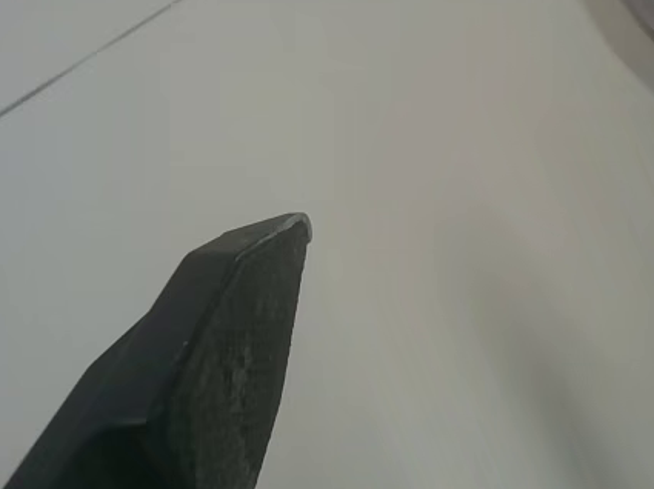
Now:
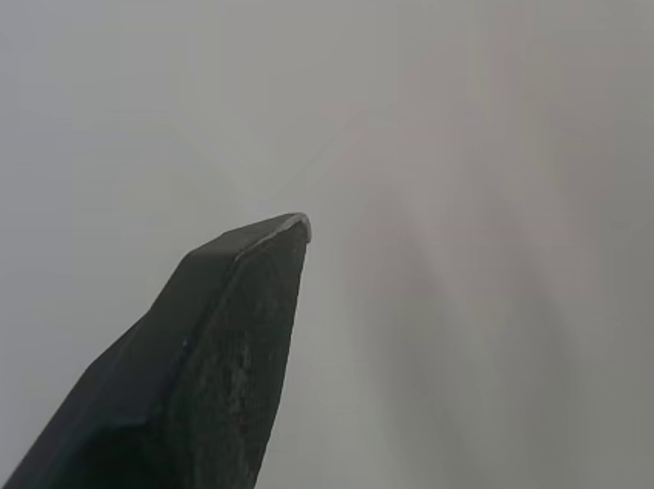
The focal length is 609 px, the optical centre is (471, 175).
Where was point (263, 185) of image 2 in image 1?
[451, 459]
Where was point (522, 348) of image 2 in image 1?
out of view
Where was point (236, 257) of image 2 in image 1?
on the gripper
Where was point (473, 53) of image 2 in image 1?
[613, 307]
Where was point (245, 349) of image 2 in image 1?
on the gripper
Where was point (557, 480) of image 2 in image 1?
out of view
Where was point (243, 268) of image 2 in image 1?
on the gripper
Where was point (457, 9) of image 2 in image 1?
[591, 269]
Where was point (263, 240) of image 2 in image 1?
on the gripper
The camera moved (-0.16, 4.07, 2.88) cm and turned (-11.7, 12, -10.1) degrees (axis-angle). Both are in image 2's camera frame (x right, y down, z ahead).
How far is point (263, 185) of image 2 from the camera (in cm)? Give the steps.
In image 1: (451, 459)
Lens distortion: small
With the camera's turn undone = (451, 459) rotated by (11.7, -12, 10.1) degrees = (289, 308)
Parallax in y = 308 - 185 = 123 px
Pixels from centre = 308 - 175 = 133 px
Depth = (focal length * move down - pixels from centre * move ahead) / parallax = (609 * 4.07 - 133 * 2.88) / 123 = (2478.63 - 383.04) / 123 = 2095.59 / 123 = 17.0 cm
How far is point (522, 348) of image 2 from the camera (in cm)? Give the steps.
In image 1: out of view, so can't triangulate
Estimated depth ≈ 15.5 cm
